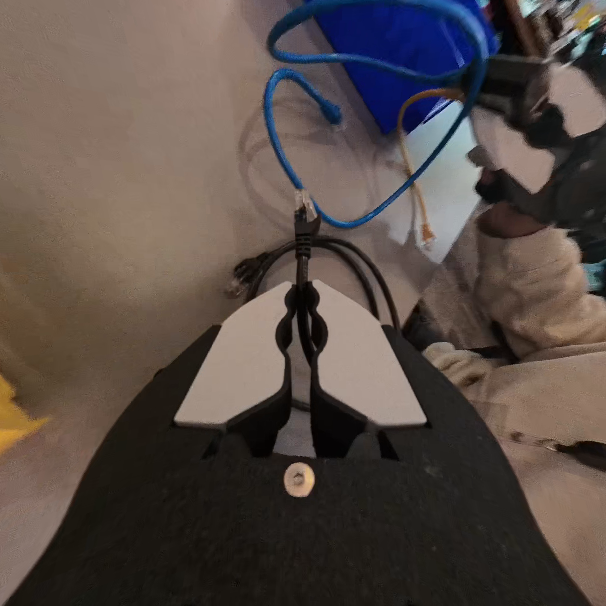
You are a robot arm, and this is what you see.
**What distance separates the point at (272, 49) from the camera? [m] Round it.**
about 0.21 meters

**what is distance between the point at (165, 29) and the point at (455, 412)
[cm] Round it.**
about 31 centimeters

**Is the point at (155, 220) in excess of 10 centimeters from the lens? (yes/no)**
yes

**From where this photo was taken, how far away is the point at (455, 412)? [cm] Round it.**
about 6 centimeters

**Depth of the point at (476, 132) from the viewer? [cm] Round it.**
about 21 centimeters

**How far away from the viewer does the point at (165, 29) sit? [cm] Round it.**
about 20 centimeters

